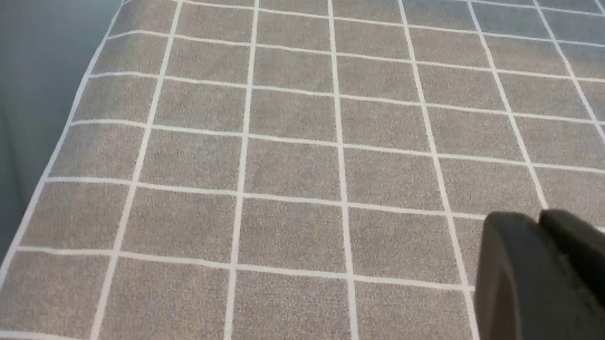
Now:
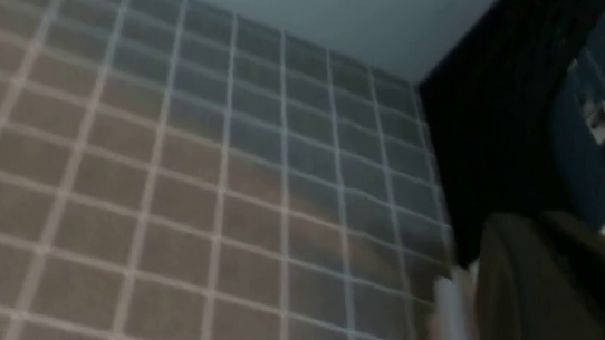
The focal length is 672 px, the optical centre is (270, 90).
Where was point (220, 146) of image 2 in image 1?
[473, 33]
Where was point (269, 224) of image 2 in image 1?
[562, 94]
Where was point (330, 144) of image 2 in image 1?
[595, 10]
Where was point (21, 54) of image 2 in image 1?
out of view
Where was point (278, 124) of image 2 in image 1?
[528, 2]
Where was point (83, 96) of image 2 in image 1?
[318, 13]
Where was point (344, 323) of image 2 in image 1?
out of view
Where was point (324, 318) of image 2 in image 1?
out of view
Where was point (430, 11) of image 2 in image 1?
out of view
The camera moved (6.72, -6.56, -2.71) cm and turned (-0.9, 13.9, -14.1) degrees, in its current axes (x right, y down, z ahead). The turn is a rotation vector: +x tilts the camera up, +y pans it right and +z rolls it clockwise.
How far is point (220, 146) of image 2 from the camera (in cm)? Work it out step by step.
In image 1: (473, 33)
Lens distortion: small
Corrected for the turn = (473, 33) rotated by (0.9, -13.9, 14.1) degrees = (314, 55)
Shift in x = 314 − 220 = 94 px
Pixels from centre = 314 − 270 = 44 px
Depth = (focal length × move right − pixels from centre × move ahead) ÷ shift = (672 × 6.72 − 44 × (-2.71)) ÷ 94 = (4515.84 − (-119.24)) ÷ 94 = 4635.08 ÷ 94 = 49.3 cm
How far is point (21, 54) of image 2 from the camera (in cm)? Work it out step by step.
In image 1: out of view, so can't triangulate
Estimated depth ≈ 46.8 cm
